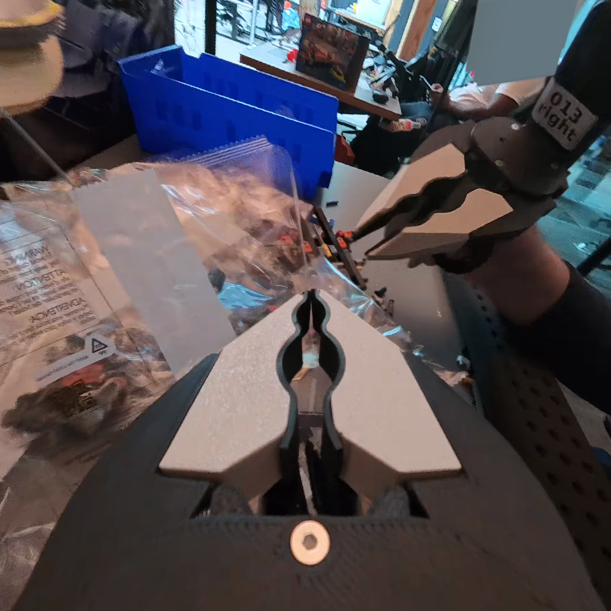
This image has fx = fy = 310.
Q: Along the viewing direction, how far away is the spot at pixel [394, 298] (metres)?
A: approximately 0.38 m
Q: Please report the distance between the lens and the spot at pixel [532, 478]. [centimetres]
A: approximately 6 cm
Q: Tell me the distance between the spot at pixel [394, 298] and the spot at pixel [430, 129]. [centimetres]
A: approximately 164 cm
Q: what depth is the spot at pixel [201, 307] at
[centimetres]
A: approximately 15 cm
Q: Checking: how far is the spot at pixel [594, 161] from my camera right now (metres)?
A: approximately 3.68 m
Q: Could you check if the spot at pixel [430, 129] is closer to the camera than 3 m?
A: yes
